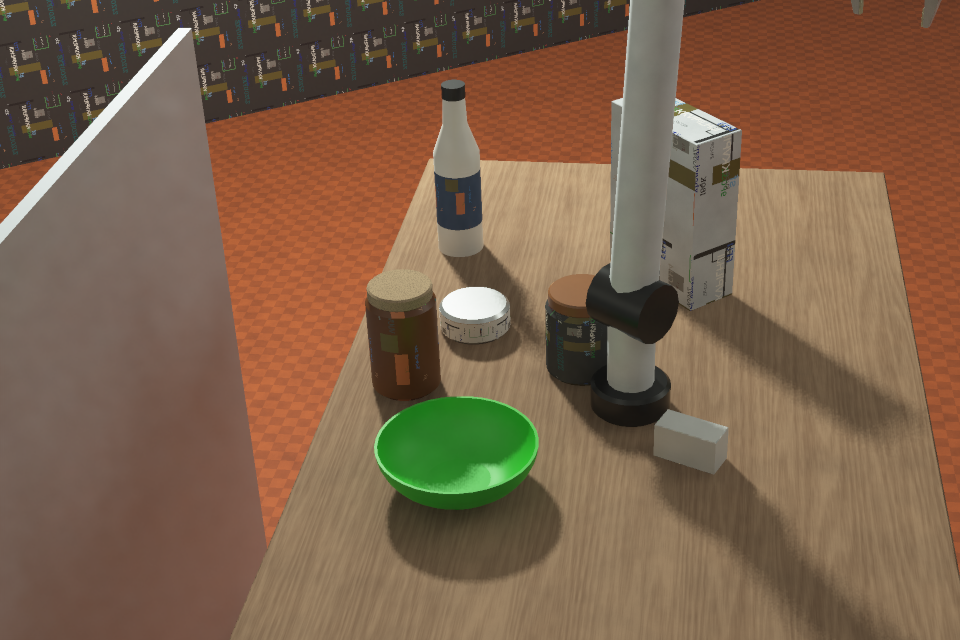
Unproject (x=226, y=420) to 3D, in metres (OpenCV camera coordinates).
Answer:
(-0.415, 0.165, 2.414)

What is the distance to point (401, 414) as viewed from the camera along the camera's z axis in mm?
1554

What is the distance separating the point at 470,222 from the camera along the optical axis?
6.299 ft

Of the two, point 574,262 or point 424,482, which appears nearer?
point 424,482

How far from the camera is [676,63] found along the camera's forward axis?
1.43m

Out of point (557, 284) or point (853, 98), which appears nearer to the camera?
point (557, 284)

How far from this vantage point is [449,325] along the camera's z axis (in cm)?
175.3

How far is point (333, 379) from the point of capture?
10.538ft

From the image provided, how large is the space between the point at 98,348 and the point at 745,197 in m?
0.90

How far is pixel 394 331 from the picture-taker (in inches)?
63.26

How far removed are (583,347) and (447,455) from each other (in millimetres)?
203

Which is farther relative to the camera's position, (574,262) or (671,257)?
(574,262)

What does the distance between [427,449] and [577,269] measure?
43.5 cm

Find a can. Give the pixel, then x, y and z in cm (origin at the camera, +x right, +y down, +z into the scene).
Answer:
[474, 315], at (-0.7, -0.5, 174.7)

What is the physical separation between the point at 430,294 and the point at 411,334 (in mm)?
49

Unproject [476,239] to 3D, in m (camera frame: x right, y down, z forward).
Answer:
(-0.005, -0.106, 1.939)

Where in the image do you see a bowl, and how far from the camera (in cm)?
(456,451), 156.7 cm

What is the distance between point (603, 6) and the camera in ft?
16.01

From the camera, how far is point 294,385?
10.490 ft
